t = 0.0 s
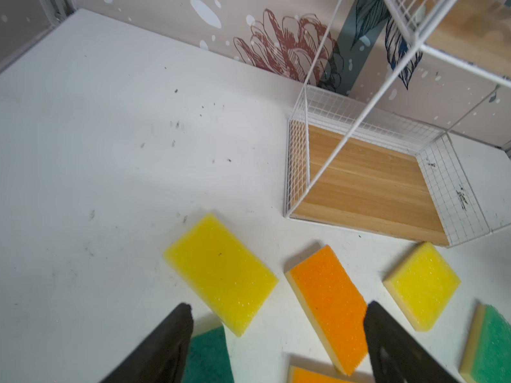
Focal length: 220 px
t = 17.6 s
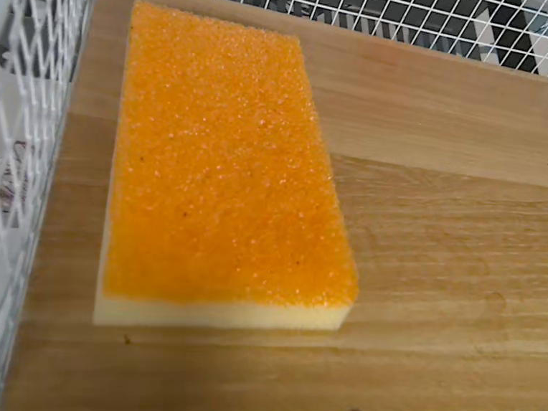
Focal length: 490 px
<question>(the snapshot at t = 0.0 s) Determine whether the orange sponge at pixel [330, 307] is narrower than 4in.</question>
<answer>yes</answer>
